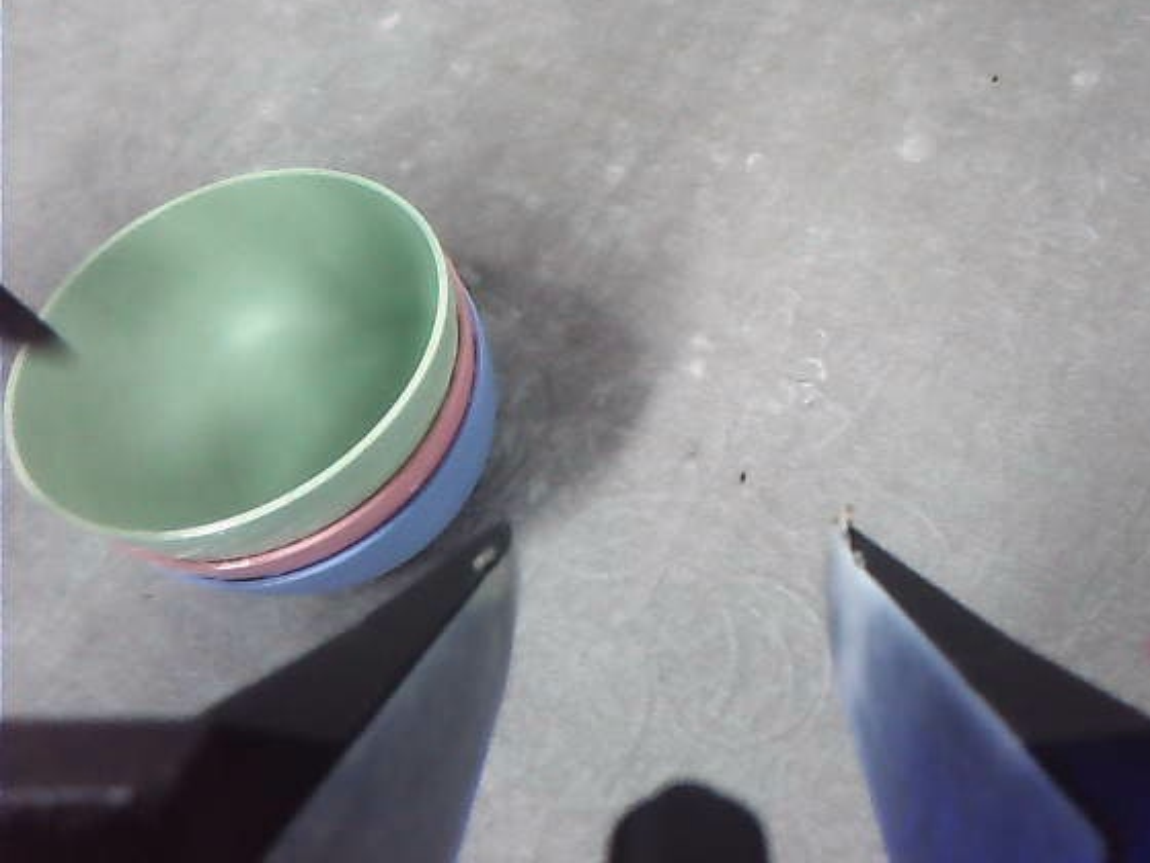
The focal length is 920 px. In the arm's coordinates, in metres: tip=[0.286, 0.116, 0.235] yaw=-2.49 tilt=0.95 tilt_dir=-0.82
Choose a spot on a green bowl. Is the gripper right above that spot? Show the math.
Green bowl: at (253, 370)
Going straight down, the gripper lands at: (748, 796)
Offset right in the image ≈ -0.205 m
Offset up in the image ≈ 0.164 m
Image right, in the arm's axes = (cos(yaw), sin(yaw)) = (cos(-2.49), sin(-2.49)) = (-0.795, -0.606)
Image up, in the arm's axes = (-sin(yaw), cos(yaw)) = (0.606, -0.795)
Move = offset right * image right + offset up * image up = -0.205 * (-0.795, -0.606) + 0.164 * (0.606, -0.795) = (0.262, -0.006) m
Goal = tip + move = (0.286, 0.116) + (0.262, -0.006) = (0.548, 0.110) m
Length of the move = sqrt(0.262^2 + (-0.006)^2) = 0.262 m
Lined up (within 0.02 m)? 0.262 >= 0.02, so no
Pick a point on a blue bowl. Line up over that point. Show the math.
Blue bowl: at (407, 533)
Going straight down, the gripper lands at: (748, 796)
Offset right in the image ≈ -0.113 m
Offset up in the image ≈ 0.076 m
Image right, in the arm's axes = (cos(yaw), sin(yaw)) = (cos(-2.49), sin(-2.49)) = (-0.795, -0.606)
Image up, in the arm's axes = (-sin(yaw), cos(yaw)) = (0.606, -0.795)
Move = offset right * image right + offset up * image up = -0.113 * (-0.795, -0.606) + 0.076 * (0.606, -0.795) = (0.136, 0.008) m
Goal = tip + move = (0.286, 0.116) + (0.136, 0.008) = (0.422, 0.124) m
Length of the move = sqrt(0.136^2 + 0.008^2) = 0.136 m
Lined up before moving (within 0.02 m)? 0.136 >= 0.02, so no
